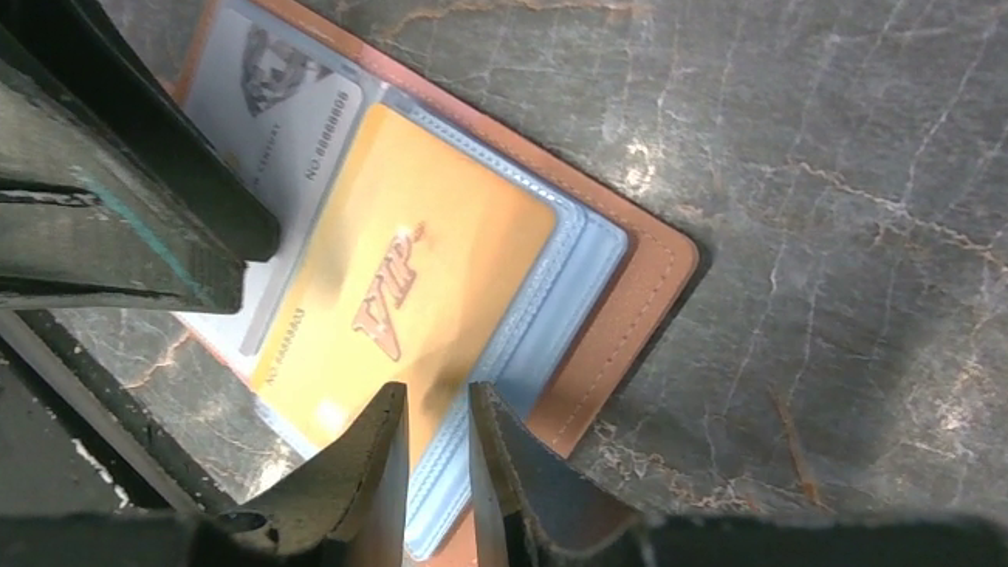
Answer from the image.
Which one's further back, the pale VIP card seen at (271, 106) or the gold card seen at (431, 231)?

pale VIP card

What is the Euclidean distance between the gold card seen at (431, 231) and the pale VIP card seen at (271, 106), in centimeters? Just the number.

6.8

